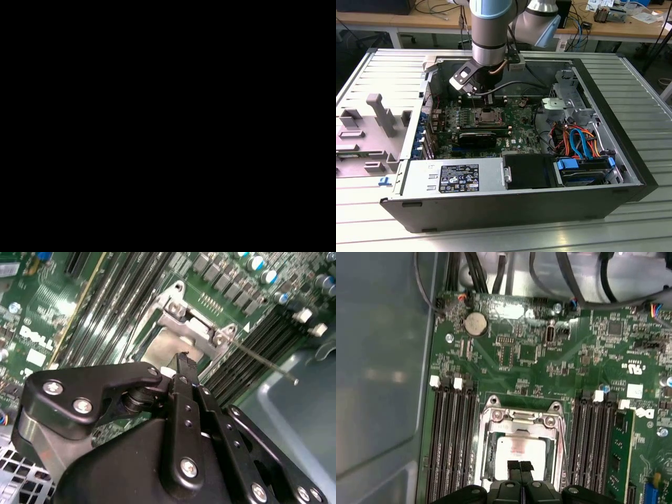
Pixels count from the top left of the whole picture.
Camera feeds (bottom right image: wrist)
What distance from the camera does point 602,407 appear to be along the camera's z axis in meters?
0.176

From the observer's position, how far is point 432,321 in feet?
0.626

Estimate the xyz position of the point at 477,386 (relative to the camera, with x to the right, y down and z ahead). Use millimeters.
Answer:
(-23, 5, 188)

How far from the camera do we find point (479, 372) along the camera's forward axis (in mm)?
188

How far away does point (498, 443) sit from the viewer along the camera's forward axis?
0.178 m

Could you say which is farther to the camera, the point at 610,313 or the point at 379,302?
the point at 610,313

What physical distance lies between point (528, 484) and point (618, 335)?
0.149m

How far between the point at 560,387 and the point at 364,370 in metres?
0.146

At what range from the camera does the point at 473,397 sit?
0.607 ft

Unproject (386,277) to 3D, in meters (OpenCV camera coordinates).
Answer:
(-0.070, -0.063, 0.125)

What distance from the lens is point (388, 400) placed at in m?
0.139

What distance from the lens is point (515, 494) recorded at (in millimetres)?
93

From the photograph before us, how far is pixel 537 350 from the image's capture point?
0.608ft

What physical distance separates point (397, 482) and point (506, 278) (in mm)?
207

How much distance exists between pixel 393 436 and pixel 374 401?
3.6 centimetres

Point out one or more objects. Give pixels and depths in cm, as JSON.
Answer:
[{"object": "green motherboard", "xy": [535, 352], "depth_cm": 18.5}, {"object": "silver cpu cover", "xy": [520, 419], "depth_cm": 17.9}]

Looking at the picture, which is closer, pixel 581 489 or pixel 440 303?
pixel 581 489

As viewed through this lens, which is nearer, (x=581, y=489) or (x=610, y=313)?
(x=581, y=489)
